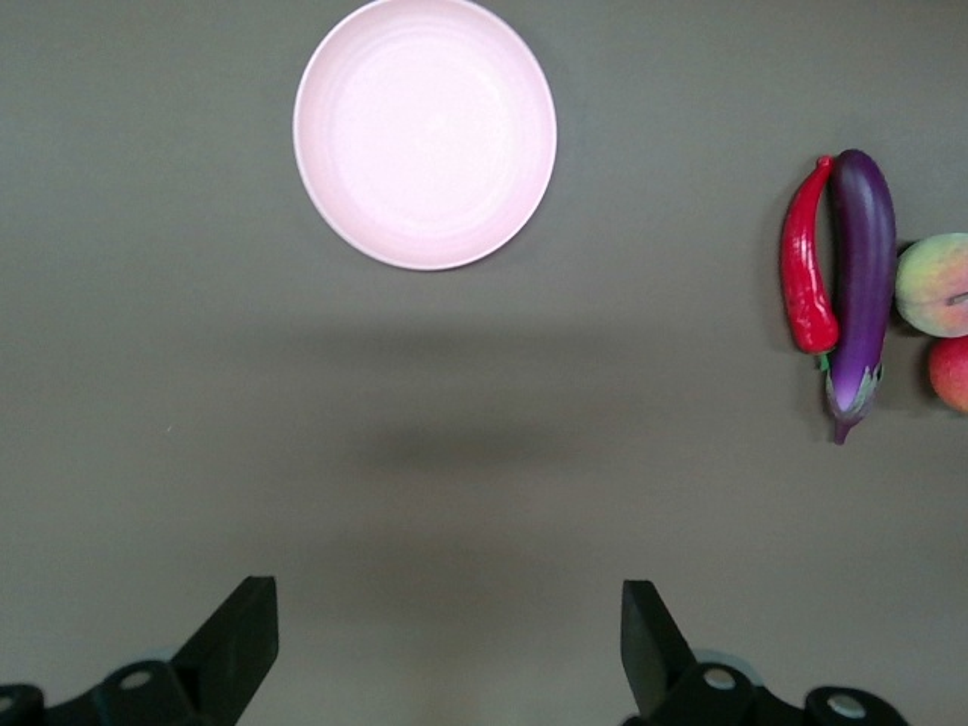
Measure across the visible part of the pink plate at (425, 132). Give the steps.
Actual size ≈ 19.7 cm
Opposite edges: (294, 135), (555, 135)
Size in the image = 555 - 294 = 261 px
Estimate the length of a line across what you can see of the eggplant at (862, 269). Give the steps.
Actual size ≈ 22.1 cm
Opposite edges: (859, 423), (865, 154)
Size in the image = sqrt((865 - 859)^2 + (423 - 154)^2) = 269 px
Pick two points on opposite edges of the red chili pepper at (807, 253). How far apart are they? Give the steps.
Actual size ≈ 14.3 cm
Opposite edges: (805, 179), (811, 353)
Size in the image = sqrt((811 - 805)^2 + (353 - 179)^2) = 174 px
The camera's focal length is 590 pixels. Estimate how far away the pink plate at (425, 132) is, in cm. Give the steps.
Depth = focal length * actual size / size in the image = 590 * 19.7 / 261 = 44.5 cm
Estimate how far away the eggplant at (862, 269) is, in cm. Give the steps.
Depth = focal length * actual size / size in the image = 590 * 22.1 / 269 = 48.5 cm
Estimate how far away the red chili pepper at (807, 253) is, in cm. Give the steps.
Depth = focal length * actual size / size in the image = 590 * 14.3 / 174 = 48.5 cm
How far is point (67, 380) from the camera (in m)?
0.49
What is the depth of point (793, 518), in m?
0.55
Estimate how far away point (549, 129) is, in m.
0.44
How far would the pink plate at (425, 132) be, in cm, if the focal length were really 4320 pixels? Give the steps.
Depth = focal length * actual size / size in the image = 4320 * 19.7 / 261 = 326.1 cm
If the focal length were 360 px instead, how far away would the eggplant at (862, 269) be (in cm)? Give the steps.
Depth = focal length * actual size / size in the image = 360 * 22.1 / 269 = 29.6 cm
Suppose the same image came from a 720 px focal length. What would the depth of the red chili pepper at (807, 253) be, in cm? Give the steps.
Depth = focal length * actual size / size in the image = 720 * 14.3 / 174 = 59.2 cm
